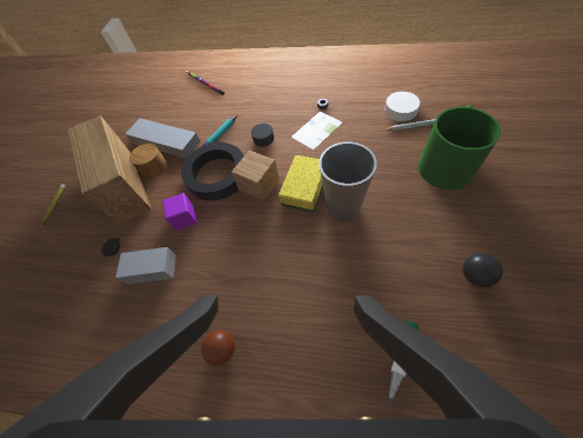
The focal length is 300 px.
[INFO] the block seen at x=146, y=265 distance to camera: 419 mm.
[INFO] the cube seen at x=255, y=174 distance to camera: 456 mm.
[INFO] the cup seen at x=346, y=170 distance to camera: 435 mm.
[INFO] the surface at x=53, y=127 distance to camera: 648 mm.
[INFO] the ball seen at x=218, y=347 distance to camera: 344 mm.
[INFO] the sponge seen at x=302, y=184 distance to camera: 464 mm.
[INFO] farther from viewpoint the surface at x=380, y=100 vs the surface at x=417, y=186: The surface at x=380, y=100.
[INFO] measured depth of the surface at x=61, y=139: 625 mm.
